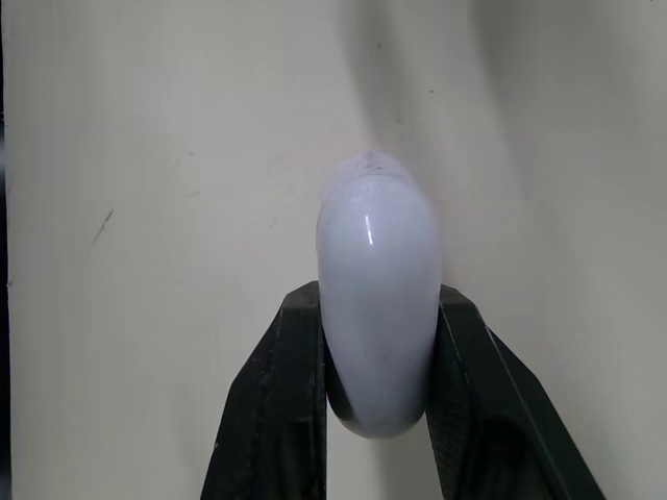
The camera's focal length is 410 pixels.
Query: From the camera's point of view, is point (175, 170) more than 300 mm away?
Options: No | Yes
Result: No
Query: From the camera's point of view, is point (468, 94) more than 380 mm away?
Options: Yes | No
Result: No
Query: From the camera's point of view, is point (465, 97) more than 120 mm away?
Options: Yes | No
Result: Yes
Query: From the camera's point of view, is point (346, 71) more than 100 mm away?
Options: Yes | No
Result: Yes
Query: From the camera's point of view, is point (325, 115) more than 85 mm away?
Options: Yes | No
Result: Yes
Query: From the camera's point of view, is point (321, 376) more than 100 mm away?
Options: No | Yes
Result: No
